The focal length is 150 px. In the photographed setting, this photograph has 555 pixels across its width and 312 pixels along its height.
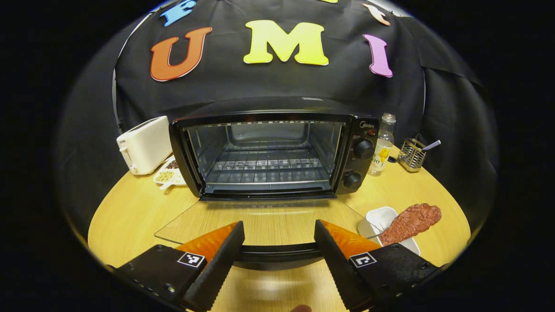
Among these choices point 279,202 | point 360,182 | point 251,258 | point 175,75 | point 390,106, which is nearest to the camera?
point 251,258

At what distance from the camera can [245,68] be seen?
44.8 cm

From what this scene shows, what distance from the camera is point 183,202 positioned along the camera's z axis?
0.27 metres

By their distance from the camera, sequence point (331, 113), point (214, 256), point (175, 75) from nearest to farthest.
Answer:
point (214, 256), point (331, 113), point (175, 75)

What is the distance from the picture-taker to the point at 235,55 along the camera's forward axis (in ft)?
1.38

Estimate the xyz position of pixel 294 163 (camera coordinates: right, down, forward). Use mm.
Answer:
(39, 19, 342)

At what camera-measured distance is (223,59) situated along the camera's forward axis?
0.42 meters

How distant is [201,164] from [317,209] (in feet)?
0.78

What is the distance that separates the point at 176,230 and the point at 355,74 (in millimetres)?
796

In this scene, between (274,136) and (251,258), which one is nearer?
(251,258)

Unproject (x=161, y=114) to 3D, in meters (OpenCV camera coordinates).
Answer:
(-0.487, -0.203, 0.467)

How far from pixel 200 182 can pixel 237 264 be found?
188 millimetres

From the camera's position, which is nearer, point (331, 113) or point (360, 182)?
point (331, 113)

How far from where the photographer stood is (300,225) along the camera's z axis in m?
0.23

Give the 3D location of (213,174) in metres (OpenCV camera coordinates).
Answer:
(-0.135, 0.042, 0.291)

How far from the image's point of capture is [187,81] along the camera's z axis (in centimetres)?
43.0

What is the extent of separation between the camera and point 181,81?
0.42 meters

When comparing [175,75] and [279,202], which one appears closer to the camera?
[279,202]

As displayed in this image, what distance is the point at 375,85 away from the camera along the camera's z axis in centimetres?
49.8

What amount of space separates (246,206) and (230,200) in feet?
0.11

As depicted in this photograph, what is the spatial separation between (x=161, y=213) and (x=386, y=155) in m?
0.55

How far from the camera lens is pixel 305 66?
46.1cm

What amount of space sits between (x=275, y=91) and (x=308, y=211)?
456 millimetres
